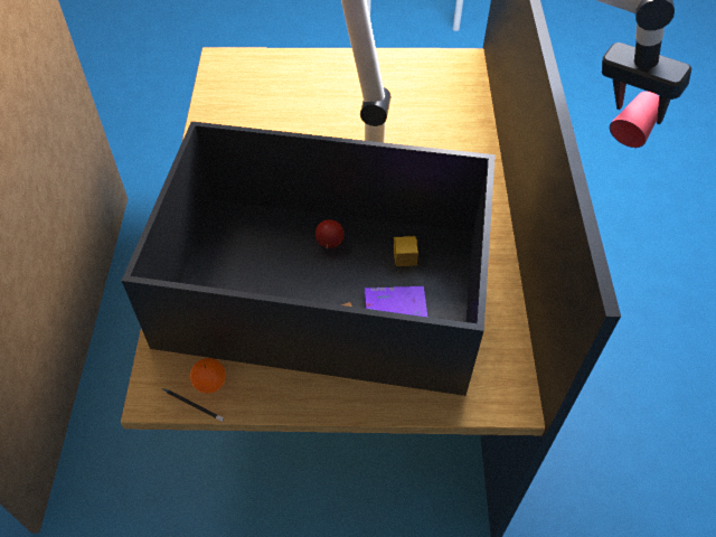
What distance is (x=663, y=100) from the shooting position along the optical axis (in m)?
1.331

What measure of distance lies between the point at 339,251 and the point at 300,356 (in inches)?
11.70

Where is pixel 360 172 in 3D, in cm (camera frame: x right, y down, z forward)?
(0.5, -19.3, 147.0)

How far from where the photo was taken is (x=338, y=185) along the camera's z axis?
4.948 ft

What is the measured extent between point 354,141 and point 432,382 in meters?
0.482

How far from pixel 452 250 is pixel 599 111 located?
148.8 cm

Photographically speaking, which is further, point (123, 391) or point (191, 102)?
point (123, 391)

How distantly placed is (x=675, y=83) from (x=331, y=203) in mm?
689

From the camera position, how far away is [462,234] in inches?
61.24

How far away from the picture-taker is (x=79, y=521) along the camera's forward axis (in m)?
1.785

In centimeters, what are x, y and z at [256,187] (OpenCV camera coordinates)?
(-21.7, -17.3, 155.2)

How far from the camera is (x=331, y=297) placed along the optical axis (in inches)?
57.22

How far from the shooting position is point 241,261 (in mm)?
1505

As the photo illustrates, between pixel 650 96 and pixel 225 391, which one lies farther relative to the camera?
pixel 650 96

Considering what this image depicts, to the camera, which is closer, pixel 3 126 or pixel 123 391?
pixel 3 126

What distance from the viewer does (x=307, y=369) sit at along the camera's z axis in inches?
52.95

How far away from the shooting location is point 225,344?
4.322 ft
